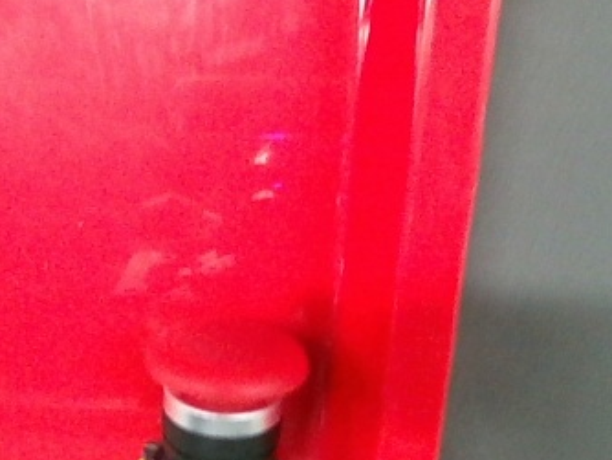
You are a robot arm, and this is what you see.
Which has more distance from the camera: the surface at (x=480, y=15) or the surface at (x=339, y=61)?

surface at (x=339, y=61)

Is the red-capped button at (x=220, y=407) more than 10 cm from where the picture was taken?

Yes

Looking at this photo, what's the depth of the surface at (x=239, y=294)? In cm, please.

18.3

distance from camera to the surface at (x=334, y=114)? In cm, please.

17.5

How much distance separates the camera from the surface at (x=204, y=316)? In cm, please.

18.4

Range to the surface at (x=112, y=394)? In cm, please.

18.7

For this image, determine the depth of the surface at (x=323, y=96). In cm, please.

17.5

